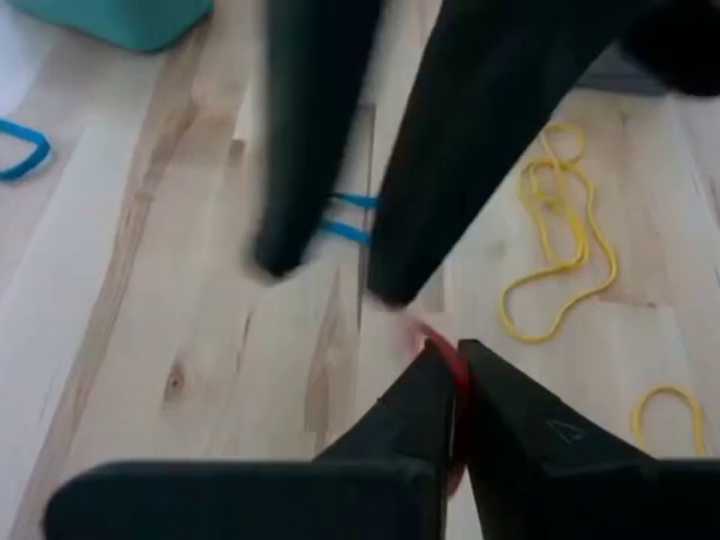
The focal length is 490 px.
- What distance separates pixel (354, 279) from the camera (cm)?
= 26.2
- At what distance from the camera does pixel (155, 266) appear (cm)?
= 26.4
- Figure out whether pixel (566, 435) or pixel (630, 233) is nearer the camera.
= pixel (566, 435)
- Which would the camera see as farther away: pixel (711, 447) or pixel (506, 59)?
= pixel (711, 447)
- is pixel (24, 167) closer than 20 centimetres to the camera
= no
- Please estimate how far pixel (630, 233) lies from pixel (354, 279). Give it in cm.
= 17.0
